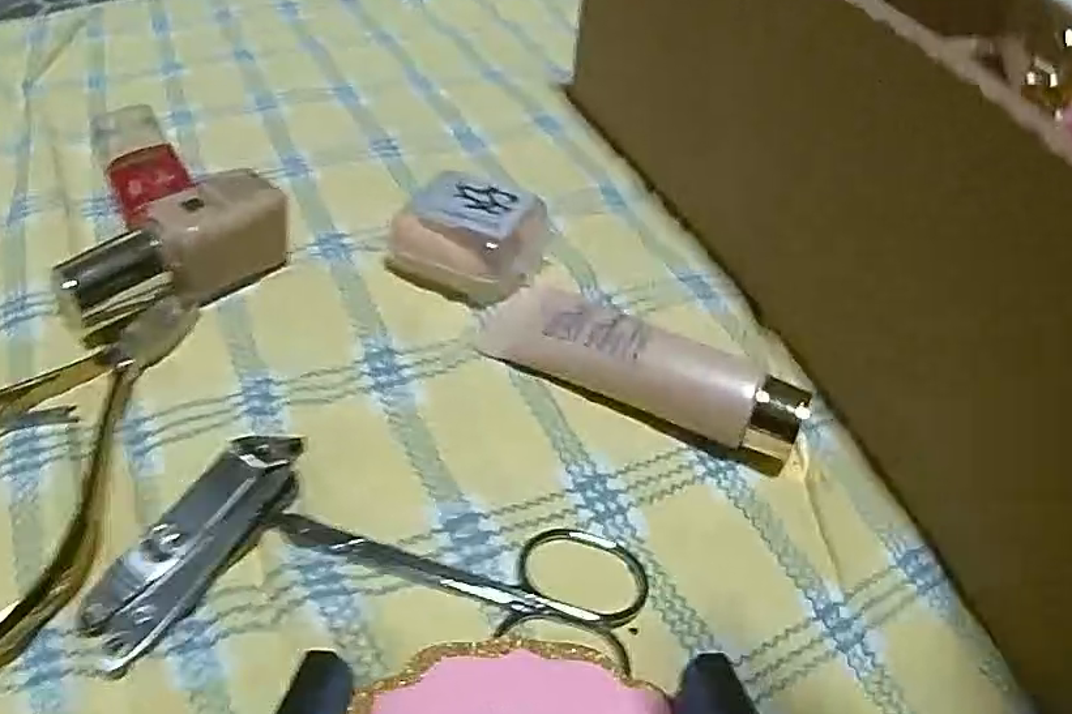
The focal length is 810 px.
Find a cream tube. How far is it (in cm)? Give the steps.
Position in the image: (559, 334)
Edges: (496, 309), (801, 427)
Apparent size = sqrt((801 - 496)^2 + (427 - 309)^2) = 327 px
True size ≈ 7.4 cm
Distance from the camera = focal length * true size / apparent size = 810 * 7.4 / 327 = 18.3 cm
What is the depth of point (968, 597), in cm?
15.3
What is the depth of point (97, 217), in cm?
19.3
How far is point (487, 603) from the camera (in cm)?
14.0
